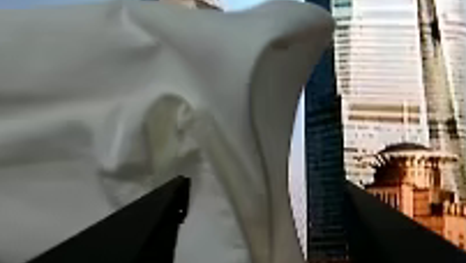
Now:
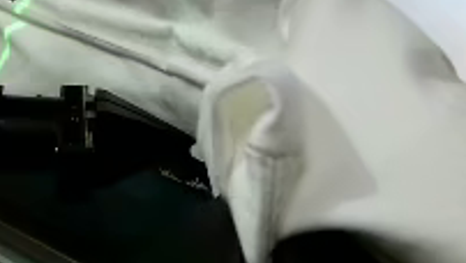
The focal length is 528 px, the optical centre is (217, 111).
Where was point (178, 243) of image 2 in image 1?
on the gripper
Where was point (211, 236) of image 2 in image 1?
on the gripper
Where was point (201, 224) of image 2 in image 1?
on the gripper
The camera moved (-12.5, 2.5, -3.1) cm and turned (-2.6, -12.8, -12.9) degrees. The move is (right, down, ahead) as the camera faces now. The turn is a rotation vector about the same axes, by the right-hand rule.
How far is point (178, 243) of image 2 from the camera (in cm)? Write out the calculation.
Match in image 1: it moves with the camera, so can't triangulate
Estimated depth ≈ 12.1 cm
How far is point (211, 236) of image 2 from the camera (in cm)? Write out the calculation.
Match in image 1: it moves with the camera, so can't triangulate
Estimated depth ≈ 12.0 cm
